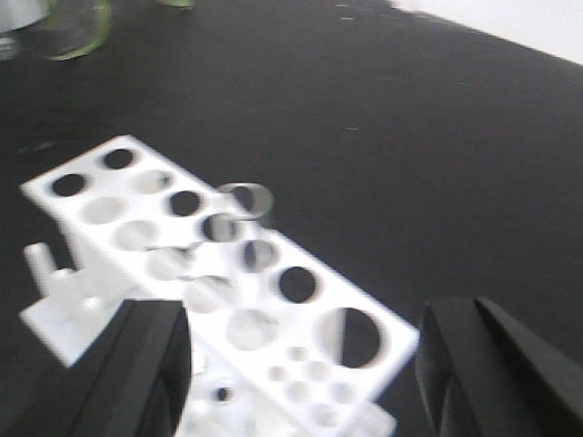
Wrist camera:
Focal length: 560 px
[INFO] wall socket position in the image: No wall socket in this image
[INFO] measured depth of the white rack at (314, 362): 0.24 meters
[INFO] sensor-to-spot at (423, 187) distance: 0.48 meters
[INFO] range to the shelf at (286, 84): Shelf not found
